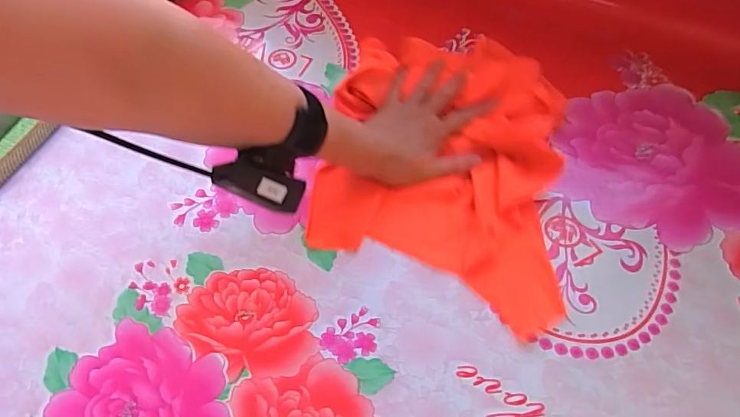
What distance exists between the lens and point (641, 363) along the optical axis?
0.390m

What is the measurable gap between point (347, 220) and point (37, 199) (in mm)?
336

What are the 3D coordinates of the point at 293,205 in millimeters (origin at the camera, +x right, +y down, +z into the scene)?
(-63, -2, 389)

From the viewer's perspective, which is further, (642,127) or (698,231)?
(642,127)

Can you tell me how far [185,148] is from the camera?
0.521m

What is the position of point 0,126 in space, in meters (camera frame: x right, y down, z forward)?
(-0.418, -0.093, 0.533)

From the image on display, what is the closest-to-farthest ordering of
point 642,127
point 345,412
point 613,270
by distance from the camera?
point 345,412, point 613,270, point 642,127

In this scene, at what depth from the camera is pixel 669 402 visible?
37.4cm

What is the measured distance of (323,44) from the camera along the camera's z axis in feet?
1.945

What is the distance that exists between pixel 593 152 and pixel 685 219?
105 millimetres

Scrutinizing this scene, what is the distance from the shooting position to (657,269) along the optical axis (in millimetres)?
428

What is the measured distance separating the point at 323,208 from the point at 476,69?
0.234 metres

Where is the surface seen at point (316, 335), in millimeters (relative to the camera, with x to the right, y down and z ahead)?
(-47, 111, 414)

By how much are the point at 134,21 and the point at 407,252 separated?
11.51 inches

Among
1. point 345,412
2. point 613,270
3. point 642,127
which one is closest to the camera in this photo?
point 345,412

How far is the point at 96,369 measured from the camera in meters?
0.409

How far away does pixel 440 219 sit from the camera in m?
0.455

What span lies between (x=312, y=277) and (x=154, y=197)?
0.196 meters

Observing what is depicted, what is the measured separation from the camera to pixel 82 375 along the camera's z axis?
409mm

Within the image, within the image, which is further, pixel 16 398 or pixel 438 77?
pixel 438 77

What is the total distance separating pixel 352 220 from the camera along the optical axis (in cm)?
46.1

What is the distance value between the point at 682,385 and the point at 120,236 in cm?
52.3

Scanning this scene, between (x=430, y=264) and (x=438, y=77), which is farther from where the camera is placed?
(x=438, y=77)
